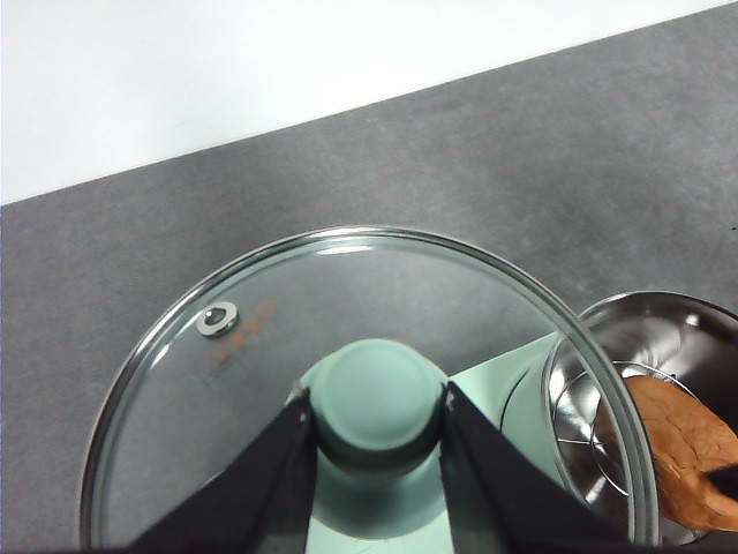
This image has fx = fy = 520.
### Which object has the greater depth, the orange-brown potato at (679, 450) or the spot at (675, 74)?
spot at (675, 74)

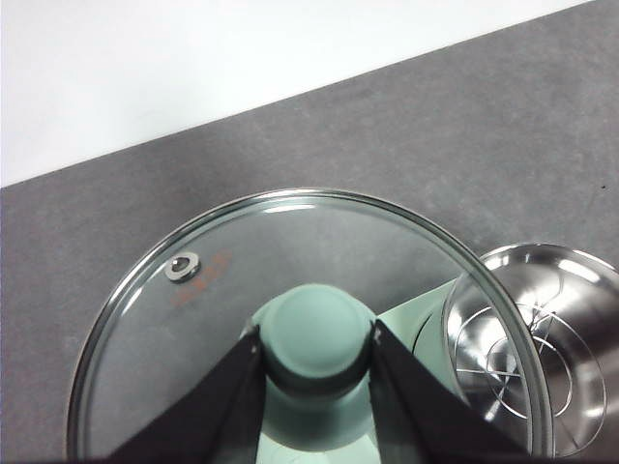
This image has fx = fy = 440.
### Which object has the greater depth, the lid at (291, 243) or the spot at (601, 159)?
spot at (601, 159)

